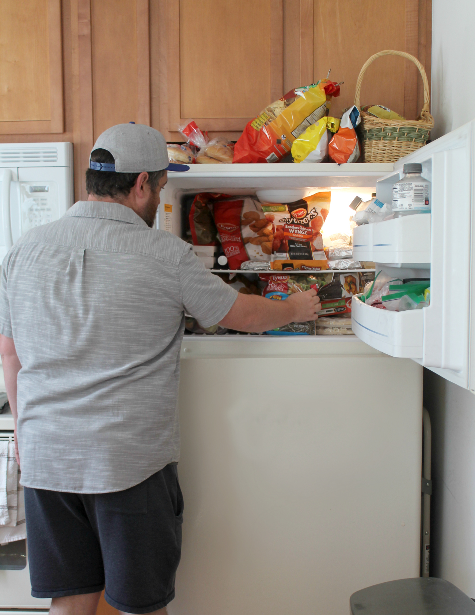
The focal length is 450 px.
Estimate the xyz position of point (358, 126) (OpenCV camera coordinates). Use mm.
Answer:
(372, -558, 1397)

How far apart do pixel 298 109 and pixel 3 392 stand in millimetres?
1304

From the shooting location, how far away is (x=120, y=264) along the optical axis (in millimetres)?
977

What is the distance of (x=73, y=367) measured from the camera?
0.99 meters

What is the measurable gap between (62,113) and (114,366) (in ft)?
3.44

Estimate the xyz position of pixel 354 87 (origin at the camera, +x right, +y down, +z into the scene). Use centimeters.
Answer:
(39, -73, 150)

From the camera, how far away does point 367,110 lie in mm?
1391

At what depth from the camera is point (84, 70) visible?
1.55 m

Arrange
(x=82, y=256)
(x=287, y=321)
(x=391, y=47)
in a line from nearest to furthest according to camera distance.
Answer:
(x=82, y=256)
(x=287, y=321)
(x=391, y=47)

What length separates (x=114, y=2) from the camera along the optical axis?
5.05 feet

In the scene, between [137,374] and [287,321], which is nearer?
[137,374]

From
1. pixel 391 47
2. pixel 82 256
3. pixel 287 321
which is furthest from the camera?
pixel 391 47

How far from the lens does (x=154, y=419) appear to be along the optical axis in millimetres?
1039

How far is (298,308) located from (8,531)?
1103mm

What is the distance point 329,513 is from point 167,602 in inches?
20.0

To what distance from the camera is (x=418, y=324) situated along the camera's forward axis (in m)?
0.89

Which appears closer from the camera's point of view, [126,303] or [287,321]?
[126,303]

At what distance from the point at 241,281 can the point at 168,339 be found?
64 cm

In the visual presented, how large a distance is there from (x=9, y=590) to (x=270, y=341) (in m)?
1.15

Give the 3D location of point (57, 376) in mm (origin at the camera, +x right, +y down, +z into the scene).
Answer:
(-396, 152, 1001)

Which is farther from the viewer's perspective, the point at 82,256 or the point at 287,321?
the point at 287,321

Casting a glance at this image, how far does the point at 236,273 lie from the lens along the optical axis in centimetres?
166

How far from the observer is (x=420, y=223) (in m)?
0.89
